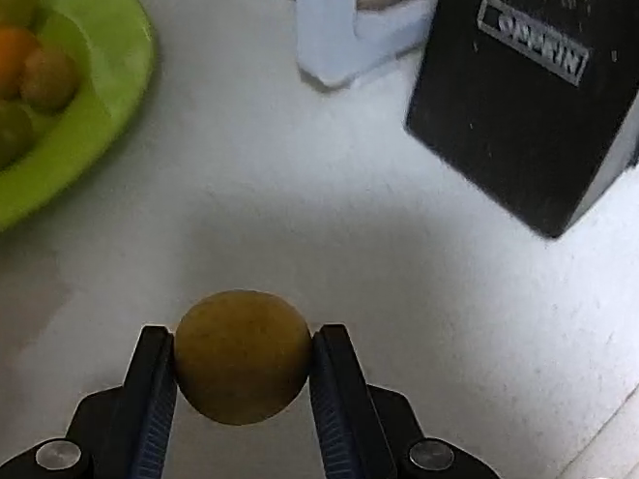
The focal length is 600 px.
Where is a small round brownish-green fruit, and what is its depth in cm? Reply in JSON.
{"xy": [242, 347], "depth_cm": 10.9}
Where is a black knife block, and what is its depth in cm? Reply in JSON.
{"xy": [548, 81], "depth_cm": 17.5}
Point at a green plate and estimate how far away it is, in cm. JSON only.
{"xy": [91, 15], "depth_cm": 29.8}
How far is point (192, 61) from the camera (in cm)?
29.0
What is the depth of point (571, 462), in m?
0.15
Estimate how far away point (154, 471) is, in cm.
8.9
